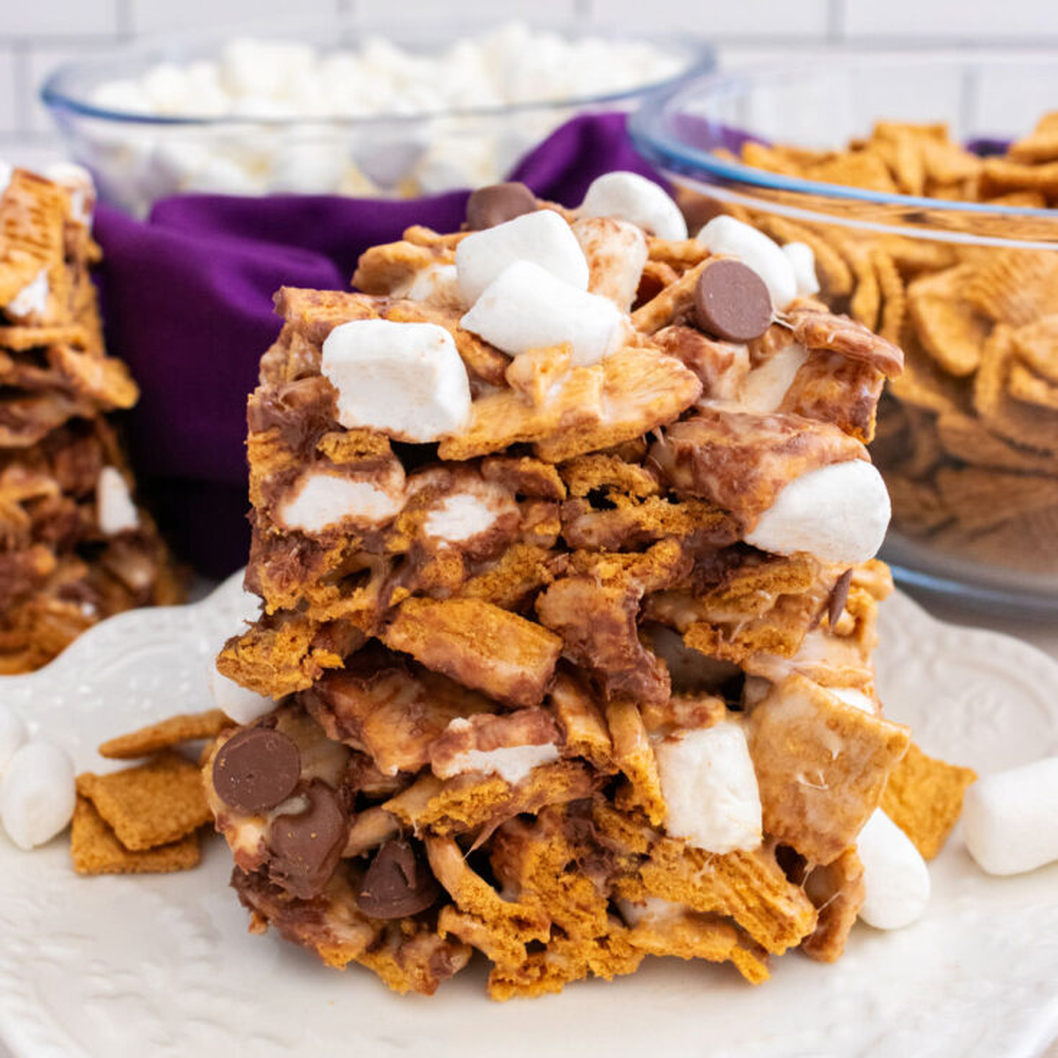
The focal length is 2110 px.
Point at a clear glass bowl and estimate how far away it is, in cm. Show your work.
Location: (318, 120)
Edge pixels: (65, 137), (710, 68)
Size in the image = √((710 - 65)² + (137 - 68)²) = 649 px
Real size ≈ 15.0 cm
Depth = focal length × real size / size in the image = 2110 × 15.0 / 649 = 48.8 cm
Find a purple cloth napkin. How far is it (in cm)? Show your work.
Location: (233, 321)
Edge pixels: (130, 416), (618, 114)
Size in the image = √((618 - 130)² + (416 - 114)²) = 574 px
Real size ≈ 12.2 cm
Depth = focal length × real size / size in the image = 2110 × 12.2 / 574 = 44.8 cm
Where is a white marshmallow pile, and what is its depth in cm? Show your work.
Location: (353, 97)
Edge pixels: (85, 148), (685, 62)
Size in the image = √((685 - 85)² + (148 - 62)²) = 606 px
Real size ≈ 14.9 cm
Depth = focal length × real size / size in the image = 2110 × 14.9 / 606 = 51.9 cm
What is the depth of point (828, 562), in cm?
32.4
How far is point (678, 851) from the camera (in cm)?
33.6
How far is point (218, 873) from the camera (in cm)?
36.7
